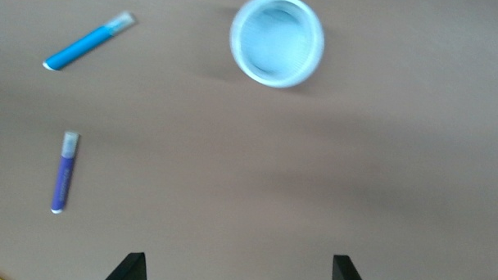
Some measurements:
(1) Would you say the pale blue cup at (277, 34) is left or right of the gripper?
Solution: Right
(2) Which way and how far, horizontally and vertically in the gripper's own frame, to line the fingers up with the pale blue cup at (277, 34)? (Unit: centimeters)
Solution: 3.0 centimeters to the right / 17.3 centimeters up
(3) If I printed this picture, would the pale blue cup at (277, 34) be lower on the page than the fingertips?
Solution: No
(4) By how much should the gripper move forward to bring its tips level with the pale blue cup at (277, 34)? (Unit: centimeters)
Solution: Approx. 25.9 centimeters
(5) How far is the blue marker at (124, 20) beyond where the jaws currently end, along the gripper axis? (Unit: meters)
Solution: Approx. 0.259 meters
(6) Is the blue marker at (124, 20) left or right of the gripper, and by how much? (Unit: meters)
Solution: 0.163 meters to the left
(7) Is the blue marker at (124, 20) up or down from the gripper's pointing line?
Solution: Up
